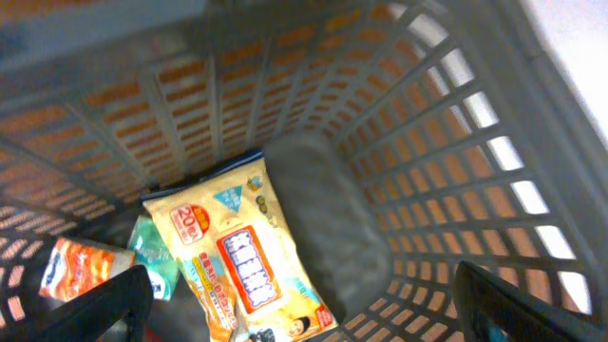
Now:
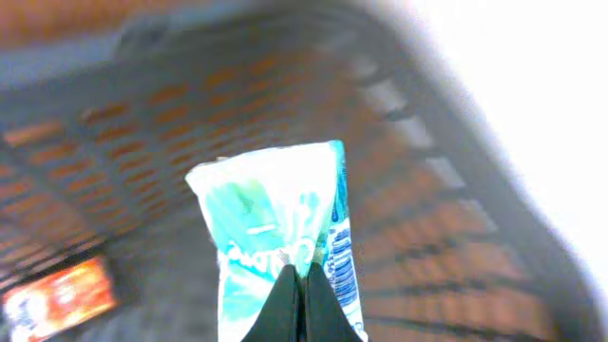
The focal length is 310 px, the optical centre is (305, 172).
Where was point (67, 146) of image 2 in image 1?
[138, 106]
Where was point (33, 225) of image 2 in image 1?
[94, 180]
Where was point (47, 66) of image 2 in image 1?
[131, 19]
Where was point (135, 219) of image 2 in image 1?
[182, 173]
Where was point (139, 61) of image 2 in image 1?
[224, 14]
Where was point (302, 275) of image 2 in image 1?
on the gripper
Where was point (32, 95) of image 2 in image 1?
[114, 53]
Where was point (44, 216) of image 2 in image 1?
[104, 171]
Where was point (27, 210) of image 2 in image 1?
[90, 167]
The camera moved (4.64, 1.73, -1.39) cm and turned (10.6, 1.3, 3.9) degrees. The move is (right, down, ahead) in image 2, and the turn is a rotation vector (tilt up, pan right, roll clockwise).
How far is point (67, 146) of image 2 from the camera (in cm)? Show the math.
Same point in image 1: (138, 106)
Lens distortion: small
With the camera's turn undone = (138, 106) rotated by (-10.6, -1.3, -3.9) degrees = (130, 175)
Shift in x = 130 - 67 = 63 px
Pixels from centre = 130 - 305 = -175 px
Depth = (focal length * move right - pixels from centre * move ahead) / shift = (310 * 4.64 - (-175) * (-1.39)) / 63 = (1438.4 - 243.25) / 63 = 1195.15 / 63 = 19.0 cm
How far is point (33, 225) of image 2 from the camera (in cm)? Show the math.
Same point in image 1: (94, 180)
Lens distortion: small
With the camera's turn undone = (94, 180) rotated by (-10.6, -1.3, -3.9) degrees = (81, 254)
Shift in x = 81 - 33 = 48 px
Pixels from centre = 81 - 305 = -224 px
Depth = (focal length * move right - pixels from centre * move ahead) / shift = (310 * 4.64 - (-224) * (-1.39)) / 48 = (1438.4 - 311.36) / 48 = 1127.04 / 48 = 23.5 cm
